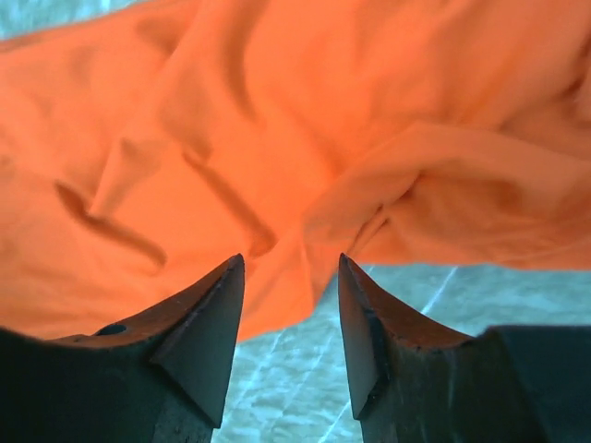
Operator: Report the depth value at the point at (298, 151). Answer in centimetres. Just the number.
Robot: 22.6
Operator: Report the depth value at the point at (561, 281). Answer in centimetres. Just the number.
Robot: 21.8
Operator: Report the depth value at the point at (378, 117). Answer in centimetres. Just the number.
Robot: 20.7
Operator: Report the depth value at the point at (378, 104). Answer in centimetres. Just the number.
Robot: 20.2
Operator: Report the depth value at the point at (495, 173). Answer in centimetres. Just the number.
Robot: 18.5
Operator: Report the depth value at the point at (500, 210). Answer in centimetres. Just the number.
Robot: 20.3
